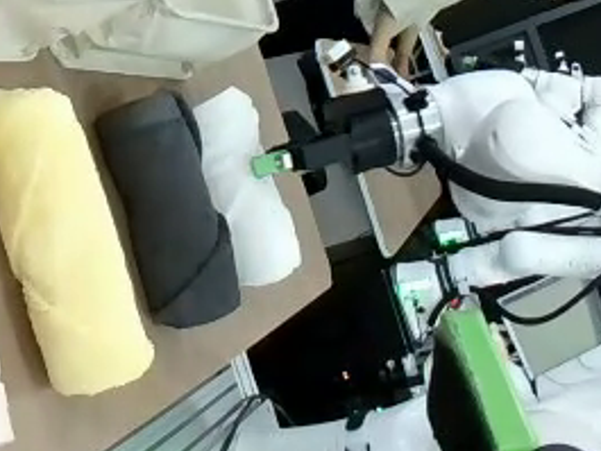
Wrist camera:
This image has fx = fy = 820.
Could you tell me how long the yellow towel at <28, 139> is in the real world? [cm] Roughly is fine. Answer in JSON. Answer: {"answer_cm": 21}
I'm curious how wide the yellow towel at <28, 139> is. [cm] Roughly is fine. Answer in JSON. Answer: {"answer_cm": 8}
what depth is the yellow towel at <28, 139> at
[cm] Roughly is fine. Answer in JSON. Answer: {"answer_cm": 55}
